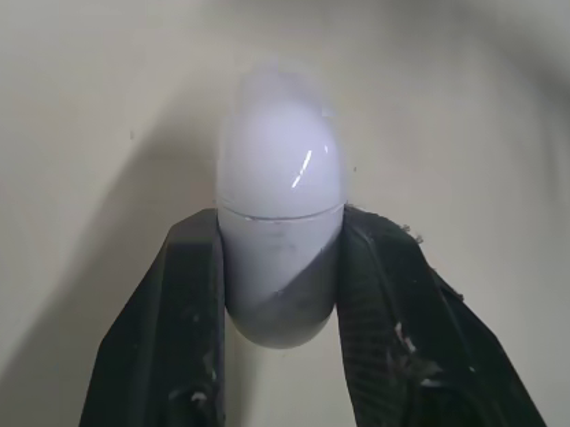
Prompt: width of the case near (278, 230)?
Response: approximately 0.019 m

